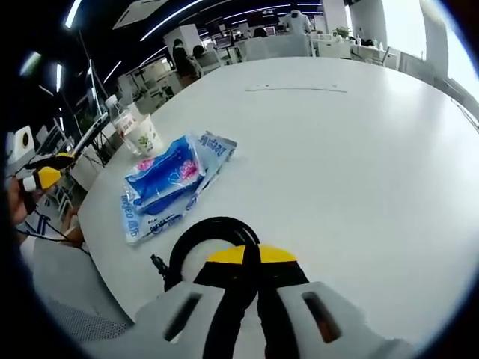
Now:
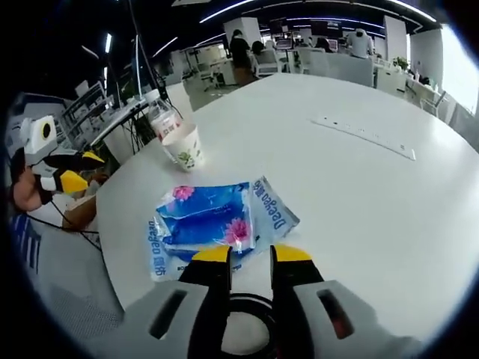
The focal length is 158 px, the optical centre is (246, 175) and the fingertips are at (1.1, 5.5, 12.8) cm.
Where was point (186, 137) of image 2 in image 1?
[142, 123]
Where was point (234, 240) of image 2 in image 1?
[187, 176]
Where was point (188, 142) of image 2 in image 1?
[144, 127]
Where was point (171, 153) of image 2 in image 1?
[133, 141]
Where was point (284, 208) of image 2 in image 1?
[222, 140]
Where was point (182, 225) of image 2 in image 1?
[147, 185]
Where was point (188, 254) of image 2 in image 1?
[154, 206]
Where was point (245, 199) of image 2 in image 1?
[189, 140]
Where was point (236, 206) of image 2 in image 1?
[183, 147]
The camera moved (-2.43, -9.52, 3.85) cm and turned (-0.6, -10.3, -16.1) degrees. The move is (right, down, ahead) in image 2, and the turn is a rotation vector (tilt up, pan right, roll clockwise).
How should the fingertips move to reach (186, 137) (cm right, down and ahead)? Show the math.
Same point in image 1: (142, 123)
Lens distortion: too large to triangulate
Depth by eye ≈ 25.7 cm
Right of the camera ≈ -10.5 cm
Down from the camera ≈ -6.5 cm
Offset = (right, down, depth) - fingertips = (-10.5, -6.5, 25.7) - (1.1, 5.5, 12.8) = (-11.6, -12.0, 12.9) cm
Would the fingertips close on that exact spot? no
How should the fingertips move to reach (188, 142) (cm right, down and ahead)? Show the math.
Same point in image 1: (144, 127)
Lens distortion: too large to triangulate
Depth by eye ≈ 26.5 cm
Right of the camera ≈ -10.3 cm
Down from the camera ≈ -5.9 cm
Offset = (right, down, depth) - fingertips = (-10.3, -5.9, 26.5) - (1.1, 5.5, 12.8) = (-11.4, -11.4, 13.7) cm
Would the fingertips close on that exact spot? no
